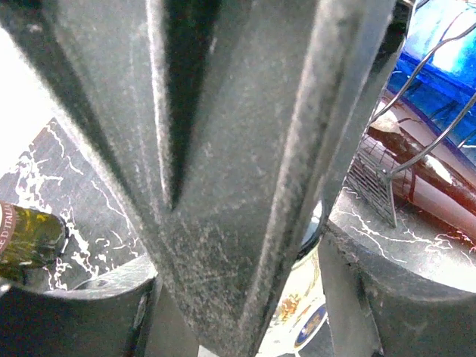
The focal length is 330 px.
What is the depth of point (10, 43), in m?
0.049
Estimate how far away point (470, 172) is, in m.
0.240
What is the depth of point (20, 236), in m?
0.372
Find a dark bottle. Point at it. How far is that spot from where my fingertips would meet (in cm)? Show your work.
Where the fingertips would meet: at (265, 223), depth: about 14.9 cm
Dark bottle: at (7, 234), depth: about 35.9 cm
Forward = object depth - fingertip depth = 35.9 - 14.9 = 21.0 cm
Right of the fingertips: about -28.9 cm
Down from the fingertips: about 3.8 cm
Straight-line distance = sqrt(forward^2 + right^2 + down^2) = sqrt(21.0^2 + (-28.9)^2 + 3.8^2) = 35.9 cm
